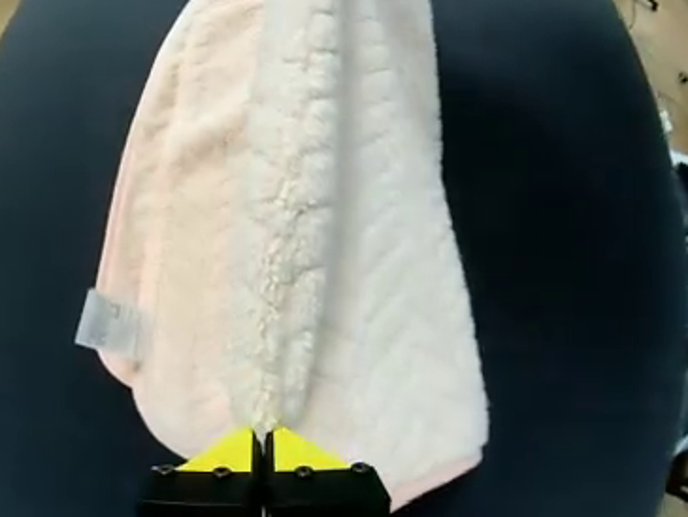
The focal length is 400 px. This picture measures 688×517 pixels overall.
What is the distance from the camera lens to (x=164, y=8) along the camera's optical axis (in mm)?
263

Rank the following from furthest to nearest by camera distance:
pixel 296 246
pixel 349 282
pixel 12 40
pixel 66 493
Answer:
1. pixel 12 40
2. pixel 66 493
3. pixel 349 282
4. pixel 296 246

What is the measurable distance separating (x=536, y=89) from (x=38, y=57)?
1.402 ft

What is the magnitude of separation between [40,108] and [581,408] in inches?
18.75

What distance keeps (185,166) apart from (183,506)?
21.7cm

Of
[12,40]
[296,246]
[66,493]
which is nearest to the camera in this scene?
[296,246]

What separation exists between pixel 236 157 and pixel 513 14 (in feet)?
0.92

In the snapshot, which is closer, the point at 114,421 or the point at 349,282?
the point at 349,282

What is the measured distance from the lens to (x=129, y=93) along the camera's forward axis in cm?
24.7

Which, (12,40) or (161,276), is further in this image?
(12,40)

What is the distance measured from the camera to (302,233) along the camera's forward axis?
13.9cm

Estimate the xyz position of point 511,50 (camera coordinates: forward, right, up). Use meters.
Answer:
(0.280, 0.148, 0.169)

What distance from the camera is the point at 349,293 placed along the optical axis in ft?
0.53

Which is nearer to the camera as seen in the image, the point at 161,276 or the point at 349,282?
the point at 349,282

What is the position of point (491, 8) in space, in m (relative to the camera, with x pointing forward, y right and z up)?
(0.287, 0.142, 0.216)

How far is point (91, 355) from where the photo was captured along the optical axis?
0.21 metres

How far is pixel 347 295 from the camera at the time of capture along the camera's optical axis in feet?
0.53

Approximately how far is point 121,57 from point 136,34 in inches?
0.98

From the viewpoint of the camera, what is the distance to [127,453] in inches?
8.14

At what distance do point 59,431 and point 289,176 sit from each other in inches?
9.27

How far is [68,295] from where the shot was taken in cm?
22.0

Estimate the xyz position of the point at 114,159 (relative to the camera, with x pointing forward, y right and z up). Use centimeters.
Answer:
(23.7, -15.6, 7.1)

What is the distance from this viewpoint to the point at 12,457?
19.3 centimetres
